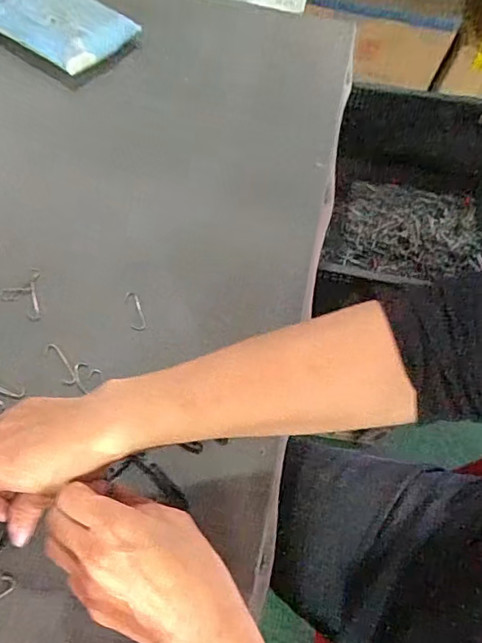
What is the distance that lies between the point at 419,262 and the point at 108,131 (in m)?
0.433

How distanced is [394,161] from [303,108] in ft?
0.634

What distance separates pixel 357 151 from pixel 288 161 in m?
0.148

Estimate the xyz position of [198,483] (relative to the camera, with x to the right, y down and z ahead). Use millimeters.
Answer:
(-34, 124, 374)

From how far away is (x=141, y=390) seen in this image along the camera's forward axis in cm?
29.6

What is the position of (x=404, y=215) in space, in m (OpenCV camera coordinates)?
(0.215, -0.138, 0.776)

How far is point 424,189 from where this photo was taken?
0.846 meters

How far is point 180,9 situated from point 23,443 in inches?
24.86

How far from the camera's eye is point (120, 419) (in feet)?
0.942

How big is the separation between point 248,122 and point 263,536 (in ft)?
1.766

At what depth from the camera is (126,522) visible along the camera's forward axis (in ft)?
0.858

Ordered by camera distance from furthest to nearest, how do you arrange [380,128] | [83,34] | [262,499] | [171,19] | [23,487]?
[380,128] > [171,19] > [83,34] > [262,499] > [23,487]

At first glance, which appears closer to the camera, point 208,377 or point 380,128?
point 208,377

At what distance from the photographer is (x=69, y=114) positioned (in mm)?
579

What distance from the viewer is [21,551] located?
0.320 metres

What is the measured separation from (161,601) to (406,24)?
176.3cm

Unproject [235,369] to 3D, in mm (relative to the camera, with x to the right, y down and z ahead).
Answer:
(-6, 30, 297)

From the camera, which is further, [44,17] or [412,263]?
[412,263]

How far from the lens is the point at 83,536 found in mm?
262

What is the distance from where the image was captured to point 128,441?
0.943 ft

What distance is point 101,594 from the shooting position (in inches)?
9.89

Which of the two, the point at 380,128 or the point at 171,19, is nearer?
the point at 171,19

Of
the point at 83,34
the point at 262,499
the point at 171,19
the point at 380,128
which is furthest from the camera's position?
the point at 380,128
